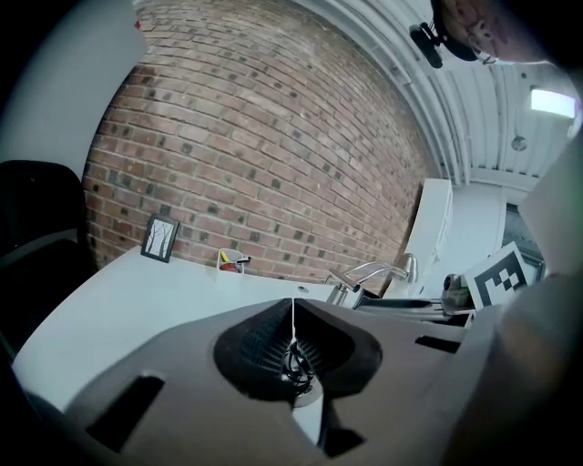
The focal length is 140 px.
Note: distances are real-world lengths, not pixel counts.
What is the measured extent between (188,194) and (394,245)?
1.49 meters

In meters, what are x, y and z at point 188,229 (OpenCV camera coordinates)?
(-0.384, -0.008, 0.442)

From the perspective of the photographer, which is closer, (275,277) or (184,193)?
(184,193)

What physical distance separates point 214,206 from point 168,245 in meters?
0.22

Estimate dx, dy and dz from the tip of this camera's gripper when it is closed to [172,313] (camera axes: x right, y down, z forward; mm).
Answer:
(-285, 137, 123)

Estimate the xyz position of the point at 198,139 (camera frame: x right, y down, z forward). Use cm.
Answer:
(-32.9, -32.7, 37.7)

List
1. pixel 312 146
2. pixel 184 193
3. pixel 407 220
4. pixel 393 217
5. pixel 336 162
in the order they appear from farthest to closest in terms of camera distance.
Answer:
1. pixel 407 220
2. pixel 393 217
3. pixel 336 162
4. pixel 312 146
5. pixel 184 193

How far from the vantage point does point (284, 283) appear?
24.13 inches

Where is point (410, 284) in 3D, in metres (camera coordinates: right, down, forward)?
(0.252, 0.112, 0.229)

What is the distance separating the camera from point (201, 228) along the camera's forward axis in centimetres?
46.3

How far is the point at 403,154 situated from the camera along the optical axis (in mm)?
851

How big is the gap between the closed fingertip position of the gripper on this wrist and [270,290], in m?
0.45

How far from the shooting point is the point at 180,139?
350 mm

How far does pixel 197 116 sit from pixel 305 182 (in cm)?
50.4

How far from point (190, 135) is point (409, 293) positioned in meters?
0.79

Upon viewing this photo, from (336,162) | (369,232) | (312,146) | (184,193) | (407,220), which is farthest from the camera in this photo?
(407,220)

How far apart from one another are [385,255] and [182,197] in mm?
1392

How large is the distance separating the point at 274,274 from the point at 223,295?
0.29 meters

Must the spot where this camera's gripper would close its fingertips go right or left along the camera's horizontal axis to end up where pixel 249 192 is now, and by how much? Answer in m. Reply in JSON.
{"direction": "left", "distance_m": 0.170}

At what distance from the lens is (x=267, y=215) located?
55.4cm

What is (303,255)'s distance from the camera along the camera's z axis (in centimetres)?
68.0

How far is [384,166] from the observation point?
2.560 ft

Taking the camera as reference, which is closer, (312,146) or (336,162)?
(312,146)

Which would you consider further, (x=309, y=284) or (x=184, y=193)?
(x=309, y=284)

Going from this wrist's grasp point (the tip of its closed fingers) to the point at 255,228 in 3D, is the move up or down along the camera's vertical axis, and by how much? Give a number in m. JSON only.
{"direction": "up", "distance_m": 0.066}

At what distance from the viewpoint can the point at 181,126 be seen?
1.105 feet

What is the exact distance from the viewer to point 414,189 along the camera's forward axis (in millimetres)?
1035
